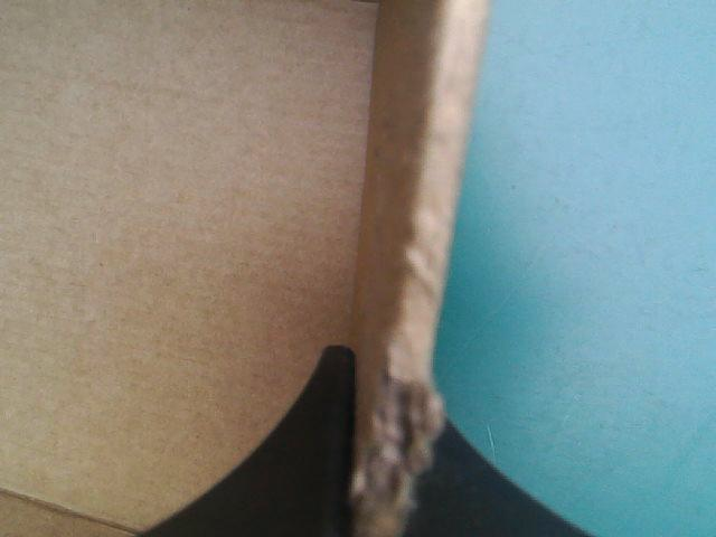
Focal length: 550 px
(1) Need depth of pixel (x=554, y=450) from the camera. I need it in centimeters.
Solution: 20.7 cm
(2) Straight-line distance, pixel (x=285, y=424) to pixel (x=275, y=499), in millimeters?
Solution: 21 mm
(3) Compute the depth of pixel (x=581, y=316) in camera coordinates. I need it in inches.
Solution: 8.0 in
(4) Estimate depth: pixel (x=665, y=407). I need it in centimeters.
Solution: 19.9 cm
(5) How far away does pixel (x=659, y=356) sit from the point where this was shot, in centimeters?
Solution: 19.8 cm
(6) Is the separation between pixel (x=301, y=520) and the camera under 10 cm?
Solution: Yes
